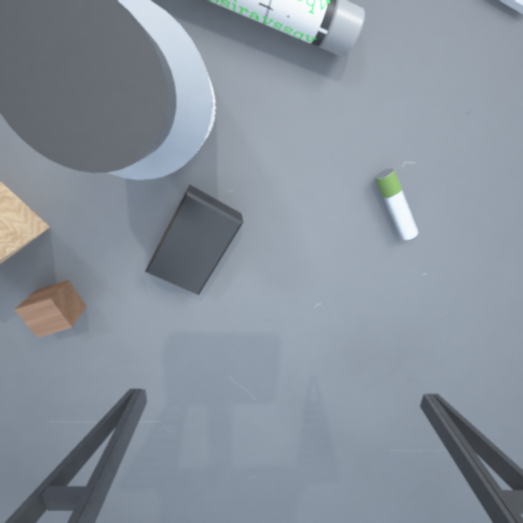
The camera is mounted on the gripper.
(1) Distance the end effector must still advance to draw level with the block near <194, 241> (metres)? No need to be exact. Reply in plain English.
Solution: The fingertips would draw level with the block near <194, 241> after a forward move of 0.08 metres.
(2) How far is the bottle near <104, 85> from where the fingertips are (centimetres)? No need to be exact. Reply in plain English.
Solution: The distance from the fingertips to the bottle near <104, 85> is 8 centimetres.
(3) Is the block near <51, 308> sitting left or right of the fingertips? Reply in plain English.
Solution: For alignment with the block near <51, 308>, the direction of travel is left.
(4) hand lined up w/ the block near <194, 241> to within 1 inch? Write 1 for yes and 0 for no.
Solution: 0
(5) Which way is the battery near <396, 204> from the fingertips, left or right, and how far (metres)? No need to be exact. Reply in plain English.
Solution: Centering the tool tip on the battery near <396, 204> calls for a sideways translation of 0.07 metres to the right.
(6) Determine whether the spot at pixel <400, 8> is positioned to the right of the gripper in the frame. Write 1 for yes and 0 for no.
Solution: 1
